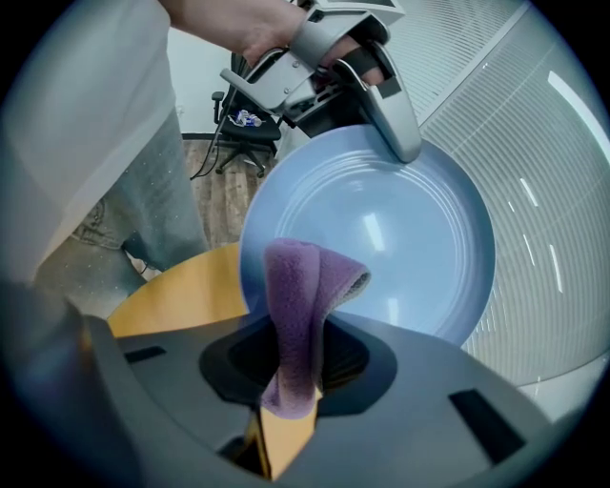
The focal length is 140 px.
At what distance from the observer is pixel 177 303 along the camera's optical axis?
0.170 meters

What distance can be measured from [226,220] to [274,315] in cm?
109.5

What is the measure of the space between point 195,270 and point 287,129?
64.67 inches

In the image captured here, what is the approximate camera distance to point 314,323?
80 mm

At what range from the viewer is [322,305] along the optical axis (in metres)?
0.081

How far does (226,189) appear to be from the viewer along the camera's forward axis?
110.0 cm

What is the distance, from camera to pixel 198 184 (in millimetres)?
1023

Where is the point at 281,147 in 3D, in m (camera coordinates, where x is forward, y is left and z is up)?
(1.373, 0.227, 1.000)

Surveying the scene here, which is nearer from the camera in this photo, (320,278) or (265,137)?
(320,278)

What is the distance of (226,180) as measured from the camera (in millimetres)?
1130

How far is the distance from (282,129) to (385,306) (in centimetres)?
180.7

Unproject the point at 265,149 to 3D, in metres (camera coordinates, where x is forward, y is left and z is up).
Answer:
(1.431, 0.422, 1.029)

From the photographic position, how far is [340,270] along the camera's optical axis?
89 millimetres

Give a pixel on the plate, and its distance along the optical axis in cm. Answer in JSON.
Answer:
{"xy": [381, 238], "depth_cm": 13.2}

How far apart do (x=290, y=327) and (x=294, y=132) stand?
5.238ft

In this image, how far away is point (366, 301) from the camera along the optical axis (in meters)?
0.139

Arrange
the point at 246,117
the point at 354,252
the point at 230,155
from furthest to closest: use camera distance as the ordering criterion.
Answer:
the point at 230,155
the point at 246,117
the point at 354,252

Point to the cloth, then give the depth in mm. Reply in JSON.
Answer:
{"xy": [296, 315], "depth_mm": 80}

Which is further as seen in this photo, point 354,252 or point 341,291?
point 354,252
